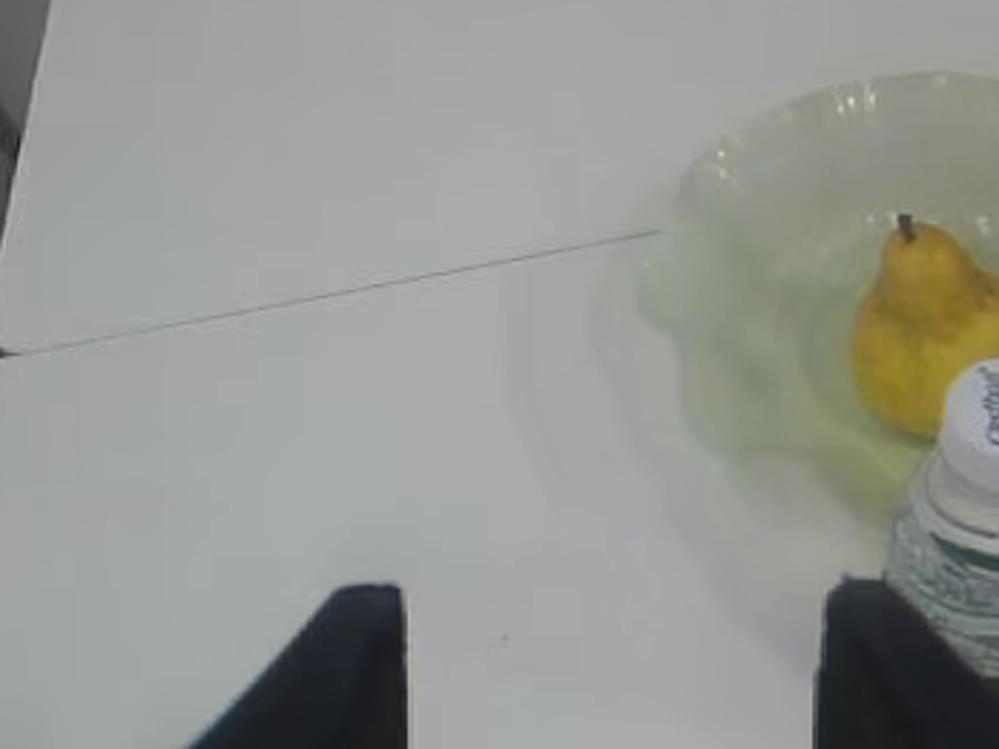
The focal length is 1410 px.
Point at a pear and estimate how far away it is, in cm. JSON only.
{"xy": [940, 314], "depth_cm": 50.6}
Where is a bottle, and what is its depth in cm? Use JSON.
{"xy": [997, 529], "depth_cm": 37.0}
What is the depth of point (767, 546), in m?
0.54
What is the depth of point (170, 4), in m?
0.83
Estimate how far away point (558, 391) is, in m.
0.60
